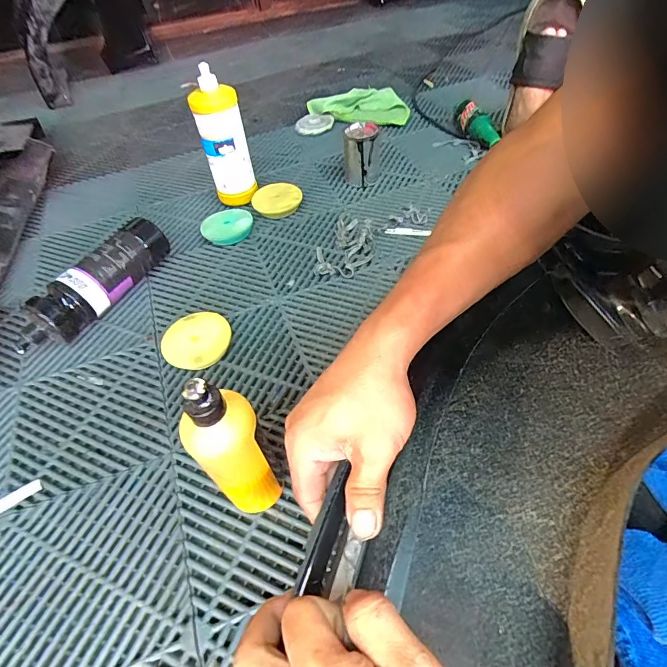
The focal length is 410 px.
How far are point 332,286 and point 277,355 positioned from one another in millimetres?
157

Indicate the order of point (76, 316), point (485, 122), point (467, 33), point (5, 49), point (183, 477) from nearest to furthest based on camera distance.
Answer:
point (183, 477), point (76, 316), point (485, 122), point (467, 33), point (5, 49)

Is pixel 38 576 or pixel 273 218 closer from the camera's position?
pixel 38 576

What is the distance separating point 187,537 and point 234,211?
0.577 m

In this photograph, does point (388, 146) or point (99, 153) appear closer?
point (388, 146)

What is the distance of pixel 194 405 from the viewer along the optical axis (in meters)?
0.317

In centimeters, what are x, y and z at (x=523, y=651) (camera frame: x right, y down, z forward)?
(12.0, 20.1, 25.9)

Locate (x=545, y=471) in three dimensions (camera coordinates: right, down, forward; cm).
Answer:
(16.5, 10.7, 31.8)

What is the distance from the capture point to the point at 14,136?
0.924m

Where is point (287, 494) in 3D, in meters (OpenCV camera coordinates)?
(-0.053, 0.184, 0.469)

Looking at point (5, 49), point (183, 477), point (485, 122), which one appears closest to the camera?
point (183, 477)

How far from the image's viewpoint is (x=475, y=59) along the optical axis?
1195 mm

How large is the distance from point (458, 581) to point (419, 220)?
1.993 ft

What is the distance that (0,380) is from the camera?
60.7 centimetres

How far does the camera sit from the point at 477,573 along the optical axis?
0.288 meters

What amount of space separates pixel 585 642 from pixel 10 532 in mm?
561

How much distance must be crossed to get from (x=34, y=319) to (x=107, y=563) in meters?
0.356

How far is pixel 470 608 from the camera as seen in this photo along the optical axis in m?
0.278

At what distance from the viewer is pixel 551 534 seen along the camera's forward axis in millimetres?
293

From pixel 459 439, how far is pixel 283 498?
0.747 feet

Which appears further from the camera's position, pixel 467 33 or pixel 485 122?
pixel 467 33

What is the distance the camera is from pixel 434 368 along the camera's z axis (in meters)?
0.340

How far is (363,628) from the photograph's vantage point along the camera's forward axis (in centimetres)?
19.2
